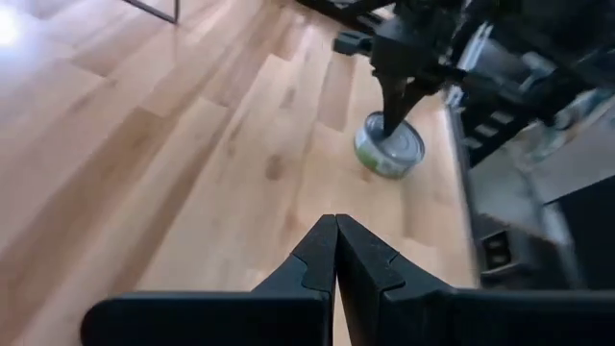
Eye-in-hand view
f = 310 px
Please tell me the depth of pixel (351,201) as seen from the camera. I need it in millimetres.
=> Pixel (351,201) sits about 346 millimetres away.
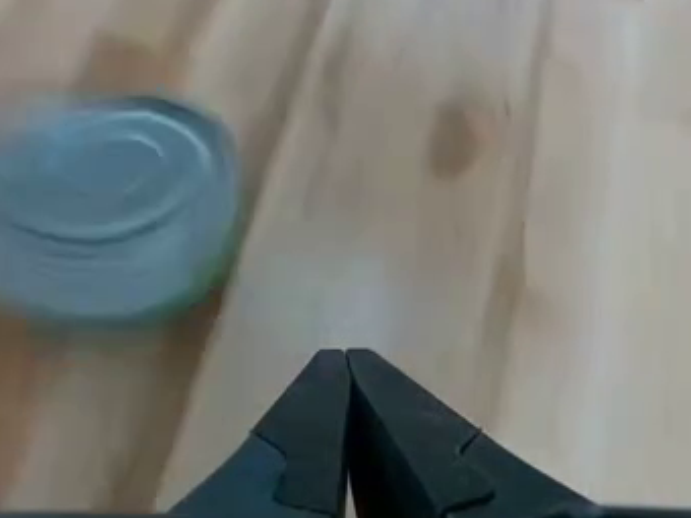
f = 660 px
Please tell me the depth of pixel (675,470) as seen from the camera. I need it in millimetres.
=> Pixel (675,470) sits about 221 millimetres away.
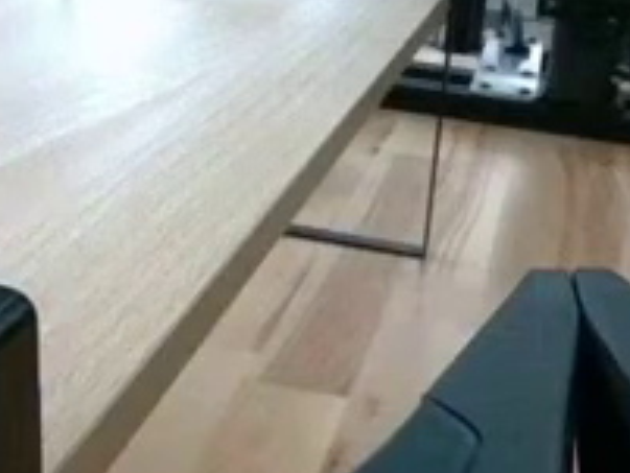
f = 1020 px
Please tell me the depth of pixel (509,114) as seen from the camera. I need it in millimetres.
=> Pixel (509,114) sits about 755 millimetres away.
